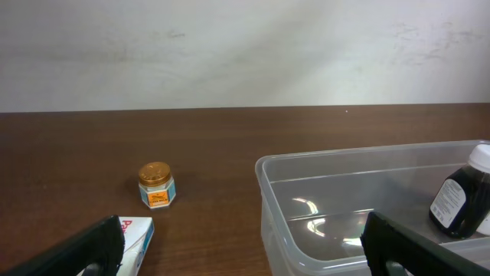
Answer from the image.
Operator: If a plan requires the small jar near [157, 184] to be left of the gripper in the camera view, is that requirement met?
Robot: yes
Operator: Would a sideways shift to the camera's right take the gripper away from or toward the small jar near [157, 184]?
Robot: away from
